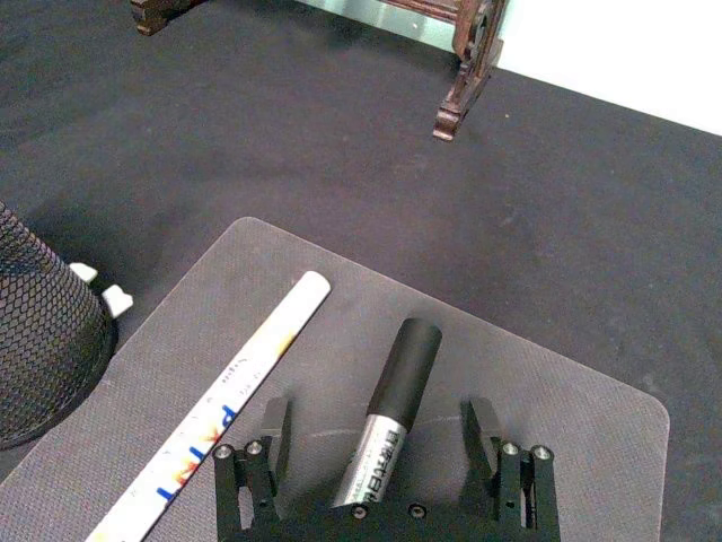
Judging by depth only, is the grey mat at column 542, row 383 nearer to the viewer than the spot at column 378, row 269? yes
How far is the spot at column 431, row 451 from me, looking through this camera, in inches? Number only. 7.1
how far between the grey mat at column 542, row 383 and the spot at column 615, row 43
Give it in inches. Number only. 9.2
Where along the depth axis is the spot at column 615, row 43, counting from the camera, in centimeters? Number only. 28.5
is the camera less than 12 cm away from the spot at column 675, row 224 no
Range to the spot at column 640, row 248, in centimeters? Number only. 24.1
